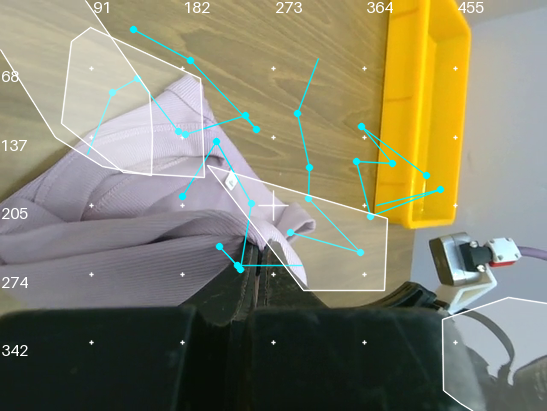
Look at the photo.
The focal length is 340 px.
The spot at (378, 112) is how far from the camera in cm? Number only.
50.5
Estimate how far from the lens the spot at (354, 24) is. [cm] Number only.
43.1
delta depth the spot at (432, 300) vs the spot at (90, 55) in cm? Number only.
6.4
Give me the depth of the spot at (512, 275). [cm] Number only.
59.8
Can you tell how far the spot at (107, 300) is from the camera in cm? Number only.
18.2
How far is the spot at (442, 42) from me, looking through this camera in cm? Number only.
64.8
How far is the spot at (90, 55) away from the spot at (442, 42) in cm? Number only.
66.6
